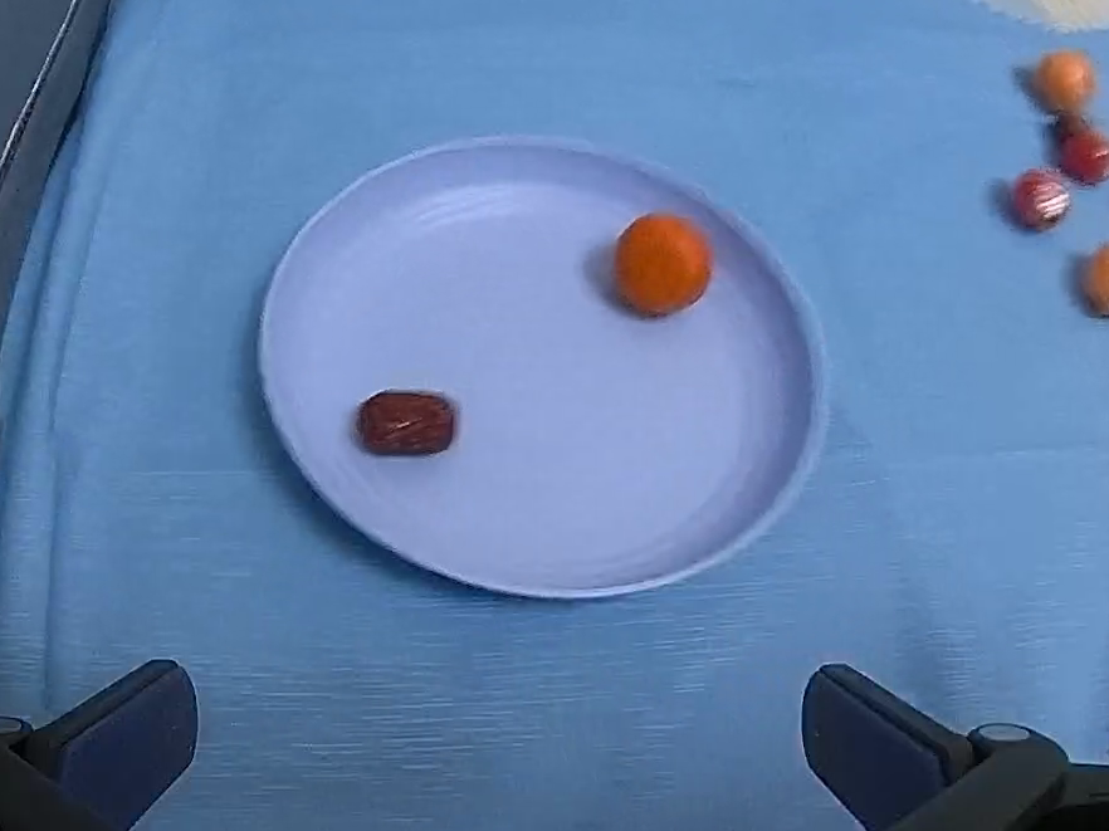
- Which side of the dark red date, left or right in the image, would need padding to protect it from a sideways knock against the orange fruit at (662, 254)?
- Right.
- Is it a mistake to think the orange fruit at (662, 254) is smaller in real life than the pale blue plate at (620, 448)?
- No.
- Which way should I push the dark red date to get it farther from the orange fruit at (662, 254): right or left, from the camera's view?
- Left.
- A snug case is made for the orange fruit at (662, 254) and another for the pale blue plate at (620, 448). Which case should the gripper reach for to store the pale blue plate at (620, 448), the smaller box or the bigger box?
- The bigger box.
